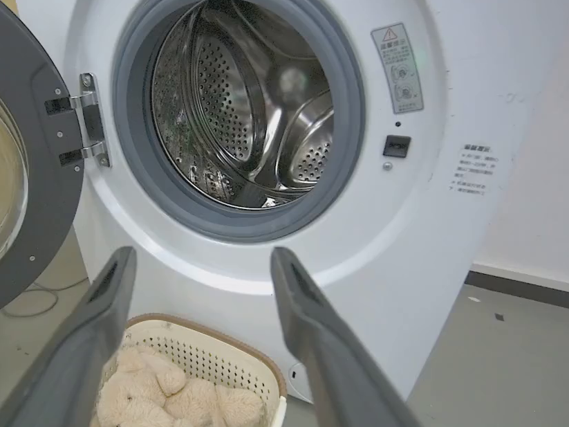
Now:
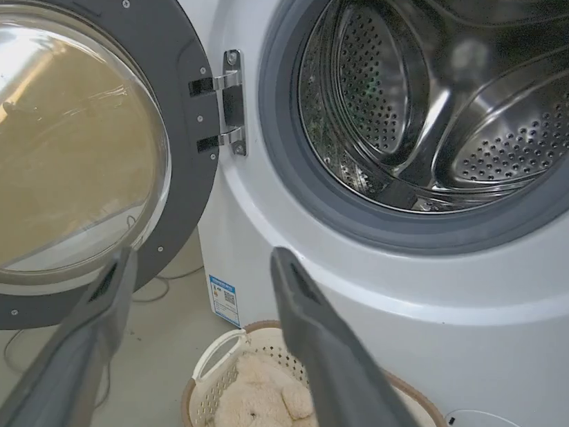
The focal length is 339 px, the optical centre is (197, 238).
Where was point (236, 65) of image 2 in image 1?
[90, 87]
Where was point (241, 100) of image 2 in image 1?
[99, 118]
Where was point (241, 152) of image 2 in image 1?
[106, 164]
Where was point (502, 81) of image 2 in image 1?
[317, 101]
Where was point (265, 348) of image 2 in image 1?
[145, 340]
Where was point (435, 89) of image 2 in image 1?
[270, 108]
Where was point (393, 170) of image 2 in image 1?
[249, 175]
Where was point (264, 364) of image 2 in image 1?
[142, 353]
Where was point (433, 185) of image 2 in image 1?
[279, 187]
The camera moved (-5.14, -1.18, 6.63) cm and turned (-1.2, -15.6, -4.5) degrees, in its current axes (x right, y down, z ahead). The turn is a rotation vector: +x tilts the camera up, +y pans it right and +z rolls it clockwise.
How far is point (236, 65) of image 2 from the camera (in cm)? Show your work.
Match in image 1: (90, 87)
Lens distortion: small
Without the rotation = (90, 87) rotated by (1.2, 15.6, 4.5) degrees = (197, 81)
Parallax in x = 197 - 236 = -39 px
Pixels from centre = 197 - 197 = 0 px
Depth = (focal length * move right - pixels from centre * move ahead) / parallax = (339 * (-5.14) - 0 * 6.63) / (-39) = (-1742.46 - 0) / (-39) = -1742.46 / (-39) = 44.7 cm
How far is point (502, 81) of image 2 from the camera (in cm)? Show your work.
Match in image 1: (317, 101)
Lens distortion: too large to triangulate
Estimated depth: about 53.3 cm
